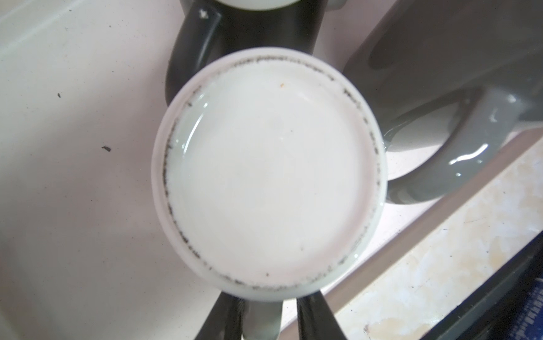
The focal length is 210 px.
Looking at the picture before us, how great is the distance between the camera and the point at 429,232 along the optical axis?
143mm

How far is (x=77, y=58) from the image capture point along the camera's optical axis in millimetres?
138

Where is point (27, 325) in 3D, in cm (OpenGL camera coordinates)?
(-15.8, -9.4, -13.4)

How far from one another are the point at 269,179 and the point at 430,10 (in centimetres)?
8.3

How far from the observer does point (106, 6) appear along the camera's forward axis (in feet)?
0.458

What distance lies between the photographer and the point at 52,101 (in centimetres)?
13.6

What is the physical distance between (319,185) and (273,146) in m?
0.018

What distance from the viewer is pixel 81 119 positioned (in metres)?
0.138

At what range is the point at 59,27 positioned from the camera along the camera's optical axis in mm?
137

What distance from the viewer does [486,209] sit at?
0.160 meters

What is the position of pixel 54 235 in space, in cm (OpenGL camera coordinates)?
(-14.4, -4.1, -13.5)

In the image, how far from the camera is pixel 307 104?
0.067 m

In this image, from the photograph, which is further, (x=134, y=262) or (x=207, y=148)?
(x=134, y=262)

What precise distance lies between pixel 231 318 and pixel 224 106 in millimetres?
69

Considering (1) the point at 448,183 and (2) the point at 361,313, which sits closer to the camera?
(1) the point at 448,183

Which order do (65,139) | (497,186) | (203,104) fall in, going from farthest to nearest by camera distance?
(497,186)
(65,139)
(203,104)

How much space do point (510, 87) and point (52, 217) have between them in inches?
9.24

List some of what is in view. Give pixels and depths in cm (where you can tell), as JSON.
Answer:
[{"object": "dark mug", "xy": [256, 28]}, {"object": "grey mug", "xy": [449, 70], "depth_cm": 7.5}]
